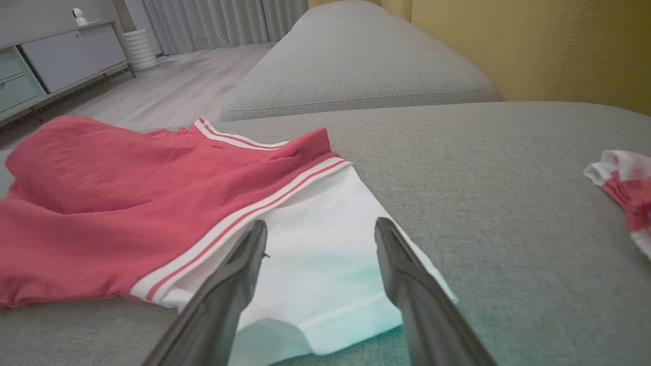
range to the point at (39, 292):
13.3 centimetres
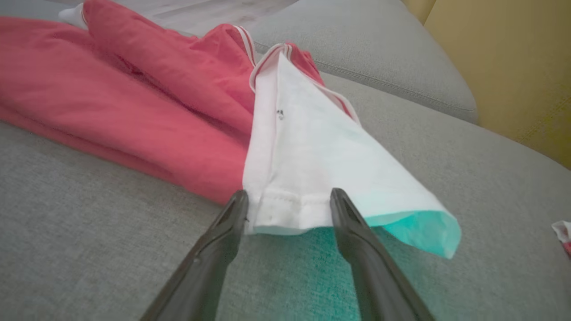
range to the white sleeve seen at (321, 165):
12.2 centimetres
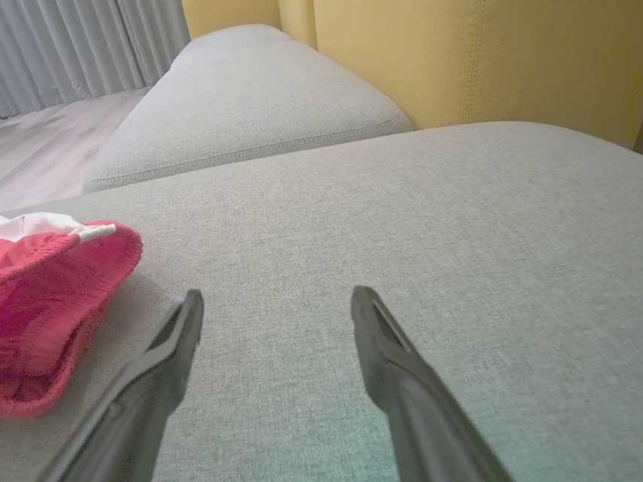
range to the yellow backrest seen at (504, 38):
50.5 centimetres
